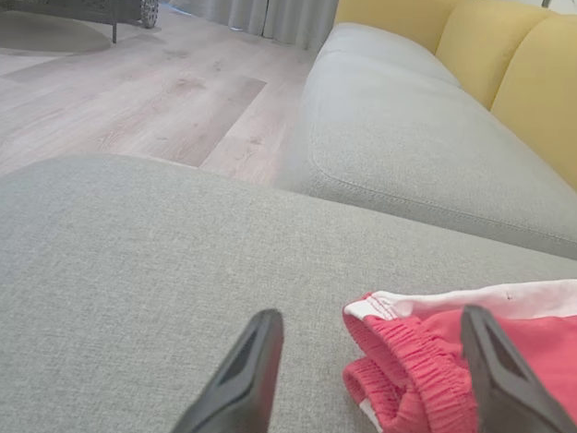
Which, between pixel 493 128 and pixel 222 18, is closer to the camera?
pixel 493 128

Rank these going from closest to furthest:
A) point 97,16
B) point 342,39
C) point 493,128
point 493,128 < point 342,39 < point 97,16

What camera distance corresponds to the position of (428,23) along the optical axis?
2.637m

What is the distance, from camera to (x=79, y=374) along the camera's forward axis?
0.228 meters

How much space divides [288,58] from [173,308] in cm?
307.6

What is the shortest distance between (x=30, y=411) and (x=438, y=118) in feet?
2.938

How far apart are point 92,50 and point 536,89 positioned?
183.1 centimetres

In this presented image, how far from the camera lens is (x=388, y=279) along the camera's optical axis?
1.117ft

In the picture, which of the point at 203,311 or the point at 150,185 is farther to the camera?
the point at 150,185

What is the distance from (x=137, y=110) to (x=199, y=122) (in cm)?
20.1

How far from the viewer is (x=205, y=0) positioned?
366.4 cm

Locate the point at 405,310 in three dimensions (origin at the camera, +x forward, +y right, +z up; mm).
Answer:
(217, 58, -47)

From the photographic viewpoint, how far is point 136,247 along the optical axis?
331 millimetres

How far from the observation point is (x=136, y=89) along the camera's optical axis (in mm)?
1859

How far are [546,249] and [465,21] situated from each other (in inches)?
74.64

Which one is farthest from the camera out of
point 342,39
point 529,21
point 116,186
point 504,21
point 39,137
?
point 342,39

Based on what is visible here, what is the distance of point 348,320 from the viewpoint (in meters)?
0.227

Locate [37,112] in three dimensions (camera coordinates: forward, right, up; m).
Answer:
(1.472, -0.710, 0.292)

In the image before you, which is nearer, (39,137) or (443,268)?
(443,268)

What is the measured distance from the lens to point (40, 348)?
0.241 m

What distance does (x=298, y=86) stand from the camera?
8.434 feet

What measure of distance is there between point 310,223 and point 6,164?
1.000m

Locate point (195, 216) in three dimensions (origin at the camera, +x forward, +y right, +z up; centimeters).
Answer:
(38.7, -7.3, -0.1)
